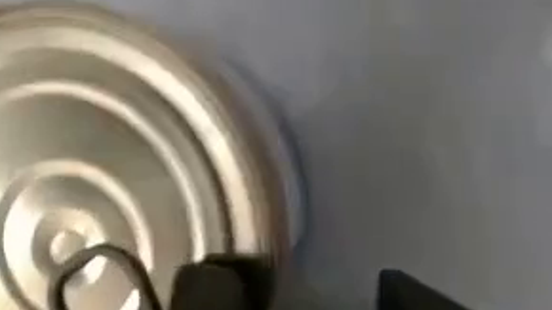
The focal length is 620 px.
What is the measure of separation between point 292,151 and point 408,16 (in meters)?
0.039

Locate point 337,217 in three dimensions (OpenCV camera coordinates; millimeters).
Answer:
(14, 15, 141)

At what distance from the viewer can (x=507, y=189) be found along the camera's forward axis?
13.2 centimetres

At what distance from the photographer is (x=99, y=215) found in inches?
4.82

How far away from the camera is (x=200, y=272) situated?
10.1 cm

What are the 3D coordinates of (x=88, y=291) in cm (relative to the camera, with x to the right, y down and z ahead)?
(-3.8, 2.8, 12.1)

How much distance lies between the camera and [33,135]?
0.122 meters

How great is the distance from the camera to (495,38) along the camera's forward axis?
130mm

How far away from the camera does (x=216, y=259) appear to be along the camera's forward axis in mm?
106

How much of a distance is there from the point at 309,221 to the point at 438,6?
0.180ft

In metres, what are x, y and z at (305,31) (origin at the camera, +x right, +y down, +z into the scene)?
(0.006, -0.028, 0.140)

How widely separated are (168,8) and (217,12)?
0.013 metres

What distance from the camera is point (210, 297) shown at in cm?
8.8

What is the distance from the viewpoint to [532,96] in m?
0.129

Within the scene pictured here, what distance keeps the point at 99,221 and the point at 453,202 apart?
0.075 metres

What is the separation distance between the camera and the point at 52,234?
4.85 inches

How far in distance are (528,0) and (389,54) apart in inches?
1.16

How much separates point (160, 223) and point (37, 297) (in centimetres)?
3.0
